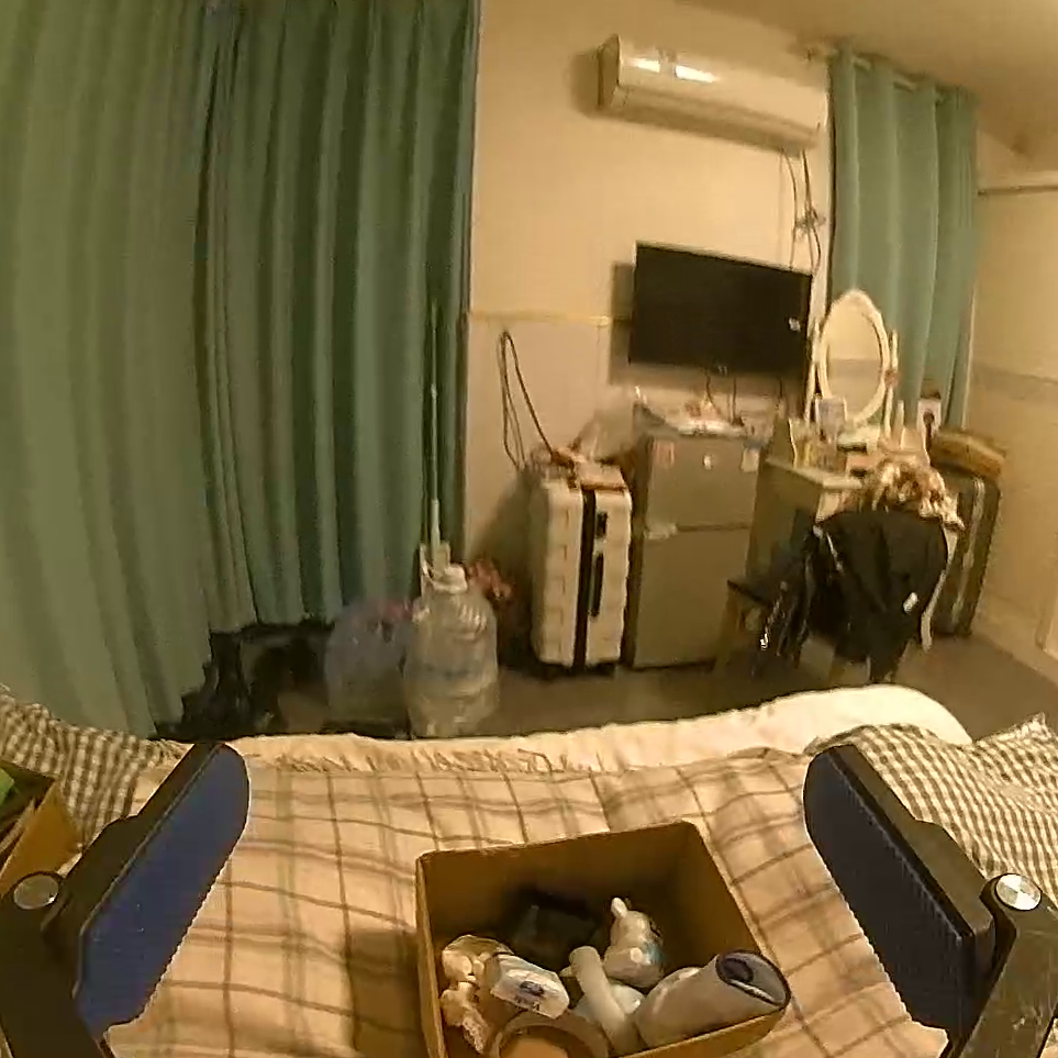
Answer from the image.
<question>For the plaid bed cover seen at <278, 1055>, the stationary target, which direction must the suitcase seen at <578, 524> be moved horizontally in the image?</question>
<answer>Left.</answer>
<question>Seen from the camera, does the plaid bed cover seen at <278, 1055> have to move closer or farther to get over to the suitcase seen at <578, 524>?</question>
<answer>Farther.</answer>
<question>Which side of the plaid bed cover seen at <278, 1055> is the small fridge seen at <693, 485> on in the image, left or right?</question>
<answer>Right.</answer>
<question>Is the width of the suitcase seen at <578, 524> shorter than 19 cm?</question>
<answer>No.</answer>
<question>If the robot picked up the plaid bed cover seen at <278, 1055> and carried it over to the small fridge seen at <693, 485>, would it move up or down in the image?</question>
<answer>Up.</answer>
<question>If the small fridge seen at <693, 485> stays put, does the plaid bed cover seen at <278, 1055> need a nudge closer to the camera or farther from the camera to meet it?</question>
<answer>Farther.</answer>
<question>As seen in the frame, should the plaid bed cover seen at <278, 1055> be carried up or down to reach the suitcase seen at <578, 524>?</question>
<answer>Up.</answer>
